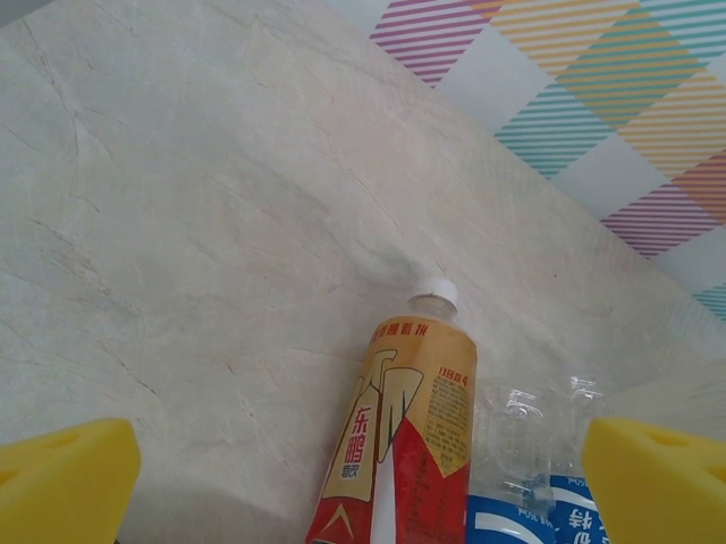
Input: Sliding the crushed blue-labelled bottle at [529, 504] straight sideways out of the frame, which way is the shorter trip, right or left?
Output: Right
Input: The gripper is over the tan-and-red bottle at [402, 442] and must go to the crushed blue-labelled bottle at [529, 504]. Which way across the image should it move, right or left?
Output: Right
